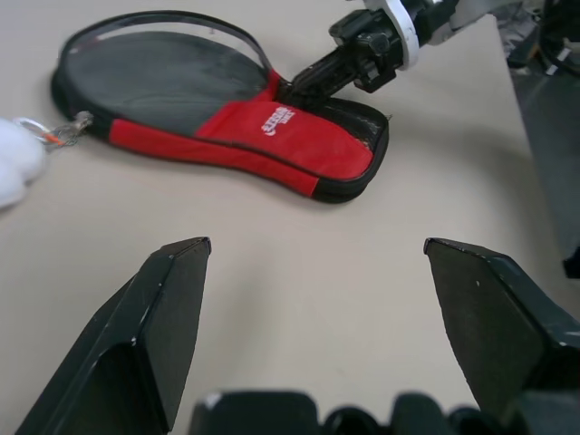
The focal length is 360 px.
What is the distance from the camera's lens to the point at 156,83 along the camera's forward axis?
0.279 m

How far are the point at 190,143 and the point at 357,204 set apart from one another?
120 millimetres

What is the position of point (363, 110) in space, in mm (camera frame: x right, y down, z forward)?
(62, -91, 297)

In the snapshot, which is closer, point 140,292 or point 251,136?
point 140,292

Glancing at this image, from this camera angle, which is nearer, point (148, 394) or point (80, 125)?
point (148, 394)

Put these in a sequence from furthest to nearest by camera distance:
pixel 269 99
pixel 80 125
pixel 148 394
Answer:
pixel 269 99 > pixel 80 125 > pixel 148 394

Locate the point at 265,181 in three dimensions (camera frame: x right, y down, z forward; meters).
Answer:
(-0.016, -0.026, 0.249)

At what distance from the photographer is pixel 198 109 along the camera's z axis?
0.876 ft

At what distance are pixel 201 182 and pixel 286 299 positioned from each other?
9.9 centimetres

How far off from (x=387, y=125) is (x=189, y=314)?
25.3 cm

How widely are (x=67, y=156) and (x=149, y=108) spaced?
0.208ft

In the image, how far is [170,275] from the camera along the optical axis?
7.2cm

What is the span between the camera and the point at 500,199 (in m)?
0.283

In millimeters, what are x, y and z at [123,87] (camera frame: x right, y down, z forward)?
(-124, -100, 267)

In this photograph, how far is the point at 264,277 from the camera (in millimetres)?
197

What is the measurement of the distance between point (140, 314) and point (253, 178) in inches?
7.57

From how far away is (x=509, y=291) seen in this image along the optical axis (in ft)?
0.218

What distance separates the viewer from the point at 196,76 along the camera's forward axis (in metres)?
0.298

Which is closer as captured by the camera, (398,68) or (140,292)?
(140,292)

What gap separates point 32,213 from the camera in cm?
19.7

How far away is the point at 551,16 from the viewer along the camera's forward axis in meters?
0.279

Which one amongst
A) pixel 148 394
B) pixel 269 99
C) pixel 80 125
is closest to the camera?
pixel 148 394

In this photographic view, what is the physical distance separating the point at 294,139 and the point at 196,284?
176mm
